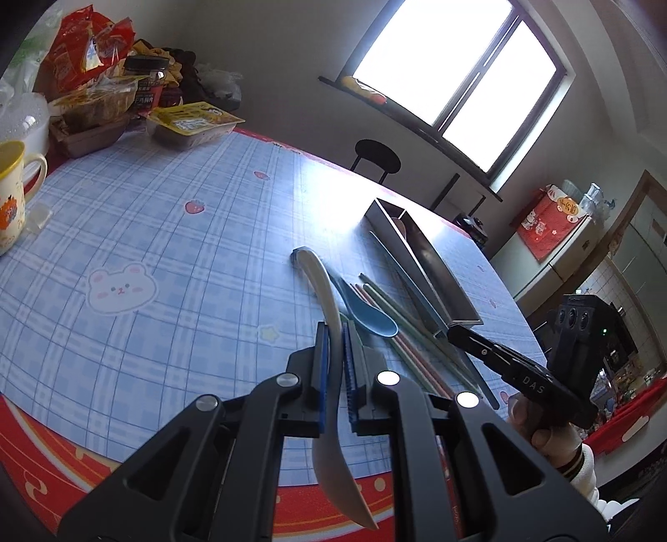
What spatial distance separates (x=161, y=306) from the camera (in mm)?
171

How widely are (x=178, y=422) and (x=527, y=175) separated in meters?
2.28

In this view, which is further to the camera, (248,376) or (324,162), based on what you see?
(324,162)

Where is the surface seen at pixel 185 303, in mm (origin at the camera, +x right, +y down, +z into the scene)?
(-122, 29, 185)

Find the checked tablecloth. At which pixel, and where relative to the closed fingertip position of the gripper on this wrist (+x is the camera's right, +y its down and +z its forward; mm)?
[167,250], offset (-159, -51, 78)

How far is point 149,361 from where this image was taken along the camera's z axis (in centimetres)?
13.7

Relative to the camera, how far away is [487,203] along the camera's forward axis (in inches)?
65.81

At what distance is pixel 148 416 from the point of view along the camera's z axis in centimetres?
11.1

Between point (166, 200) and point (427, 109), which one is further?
point (427, 109)

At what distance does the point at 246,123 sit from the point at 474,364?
1326mm

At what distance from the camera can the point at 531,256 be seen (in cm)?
154.0

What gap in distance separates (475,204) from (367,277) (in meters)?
1.74

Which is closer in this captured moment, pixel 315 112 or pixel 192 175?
pixel 192 175

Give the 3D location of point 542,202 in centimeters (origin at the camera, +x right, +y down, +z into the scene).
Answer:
(167.1, -51.6, 149.3)

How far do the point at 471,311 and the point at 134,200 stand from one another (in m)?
0.48

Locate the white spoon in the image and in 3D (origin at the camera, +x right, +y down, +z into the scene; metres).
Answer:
(334, 363), at (0.001, 0.040, 0.103)

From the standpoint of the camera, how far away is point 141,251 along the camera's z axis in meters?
0.19

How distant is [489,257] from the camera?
2.00 metres

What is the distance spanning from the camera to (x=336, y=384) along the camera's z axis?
0.10m
